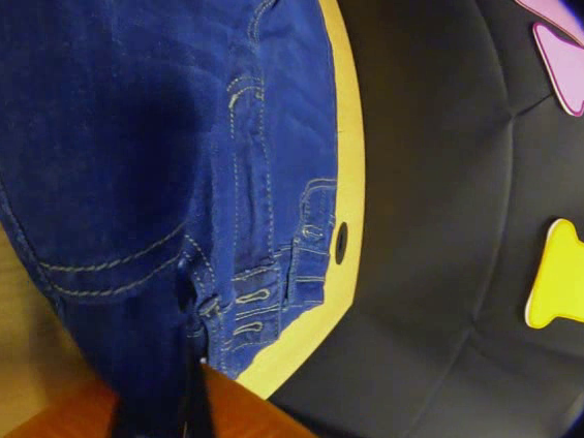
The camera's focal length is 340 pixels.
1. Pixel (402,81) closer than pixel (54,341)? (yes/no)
no
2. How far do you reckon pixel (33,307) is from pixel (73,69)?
approx 0.094 metres
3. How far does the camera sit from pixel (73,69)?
Estimated at 0.074 metres.
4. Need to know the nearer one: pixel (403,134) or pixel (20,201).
Looks like pixel (20,201).
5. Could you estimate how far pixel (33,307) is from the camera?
Around 0.084 metres.
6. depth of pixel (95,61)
Its depth is about 0.080 metres.
